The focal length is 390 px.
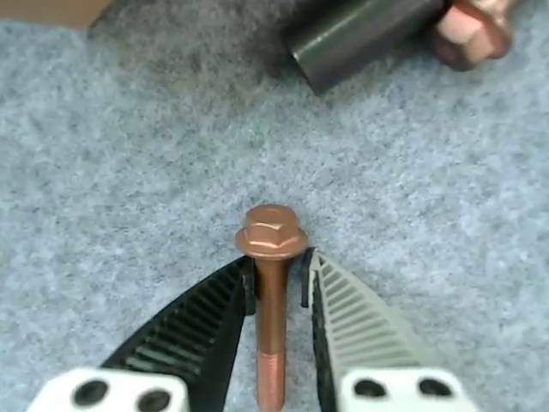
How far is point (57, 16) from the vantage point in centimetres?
8.3

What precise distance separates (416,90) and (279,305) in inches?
2.74

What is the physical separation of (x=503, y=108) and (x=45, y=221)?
0.130 metres

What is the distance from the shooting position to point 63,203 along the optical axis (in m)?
0.113

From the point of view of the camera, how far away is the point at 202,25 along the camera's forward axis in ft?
0.316

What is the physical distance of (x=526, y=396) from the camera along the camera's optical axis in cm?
12.5

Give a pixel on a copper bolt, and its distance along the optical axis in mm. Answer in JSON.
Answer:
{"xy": [270, 301], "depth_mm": 113}

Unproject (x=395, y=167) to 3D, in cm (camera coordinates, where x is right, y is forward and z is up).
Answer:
(3.3, 10.5, 1.0)

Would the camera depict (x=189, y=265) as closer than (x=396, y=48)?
No

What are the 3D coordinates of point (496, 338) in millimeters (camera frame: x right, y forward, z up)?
(69, 119, -41)

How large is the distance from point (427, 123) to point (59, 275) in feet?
0.383

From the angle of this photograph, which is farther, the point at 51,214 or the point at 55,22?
the point at 51,214

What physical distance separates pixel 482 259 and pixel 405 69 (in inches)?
2.28

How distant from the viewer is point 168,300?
12.2 centimetres

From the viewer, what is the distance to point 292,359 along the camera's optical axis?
0.127 meters

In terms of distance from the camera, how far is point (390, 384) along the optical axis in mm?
72

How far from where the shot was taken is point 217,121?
0.103m
